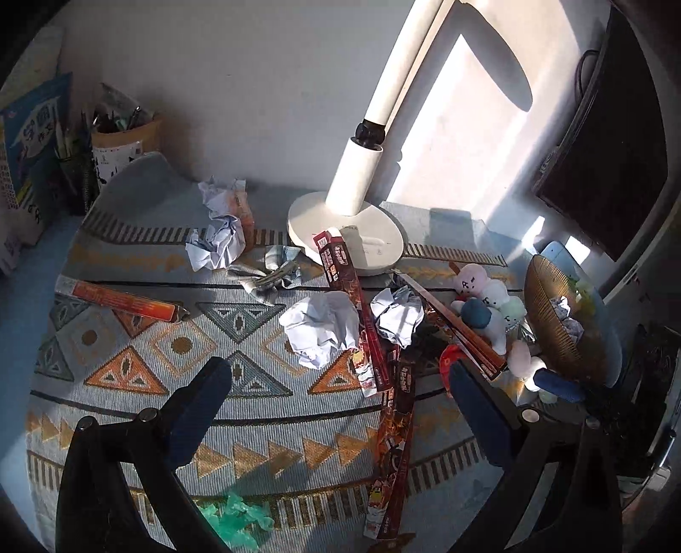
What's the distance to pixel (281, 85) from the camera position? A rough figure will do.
26 centimeters

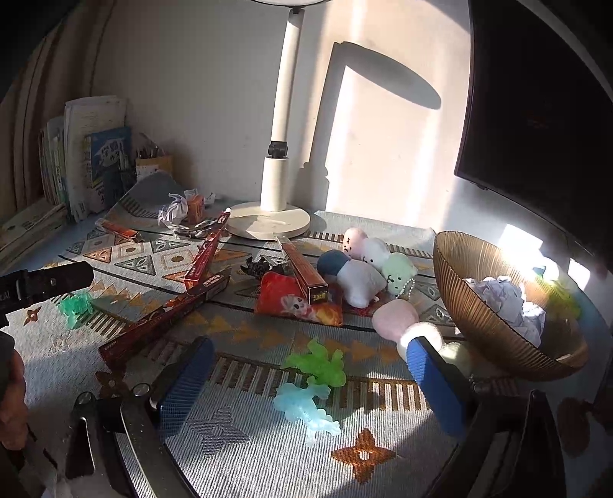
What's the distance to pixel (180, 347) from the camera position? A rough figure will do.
18 centimeters

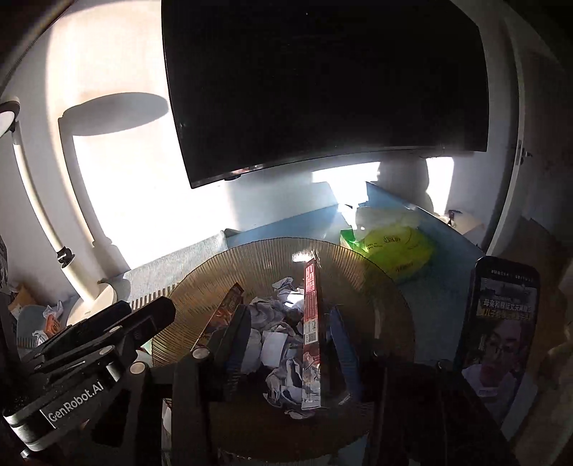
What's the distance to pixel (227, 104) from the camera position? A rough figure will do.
23 centimeters

